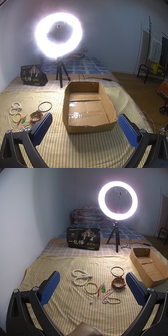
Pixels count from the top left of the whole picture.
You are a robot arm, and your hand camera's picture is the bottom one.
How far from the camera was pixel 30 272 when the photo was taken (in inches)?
14.53

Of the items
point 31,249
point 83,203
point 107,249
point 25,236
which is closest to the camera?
point 25,236

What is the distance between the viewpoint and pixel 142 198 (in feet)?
3.806

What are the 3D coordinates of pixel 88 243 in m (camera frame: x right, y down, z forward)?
(0.030, -0.057, 0.534)

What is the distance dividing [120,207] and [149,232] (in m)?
1.987

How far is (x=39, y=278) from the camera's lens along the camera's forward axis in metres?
0.346

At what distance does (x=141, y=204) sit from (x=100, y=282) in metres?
2.012

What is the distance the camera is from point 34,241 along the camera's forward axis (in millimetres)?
459

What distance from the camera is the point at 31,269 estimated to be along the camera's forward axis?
1.267 ft

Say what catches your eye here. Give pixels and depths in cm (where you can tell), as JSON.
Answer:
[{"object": "striped bedspread", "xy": [68, 314], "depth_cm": 21.5}, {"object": "brown leather bracelet", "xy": [118, 283]}, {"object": "small loose bead", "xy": [91, 302], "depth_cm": 25.1}]

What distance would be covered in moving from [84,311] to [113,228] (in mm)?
1041

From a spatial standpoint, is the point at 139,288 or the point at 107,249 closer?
the point at 139,288

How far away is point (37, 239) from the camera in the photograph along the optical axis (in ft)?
1.602

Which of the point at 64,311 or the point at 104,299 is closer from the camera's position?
the point at 64,311

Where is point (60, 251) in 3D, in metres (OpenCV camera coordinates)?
(-0.164, 0.000, 0.543)

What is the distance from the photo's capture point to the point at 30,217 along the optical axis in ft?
1.258

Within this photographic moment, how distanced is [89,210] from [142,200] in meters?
1.421

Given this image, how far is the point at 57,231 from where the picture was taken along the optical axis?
80.0cm
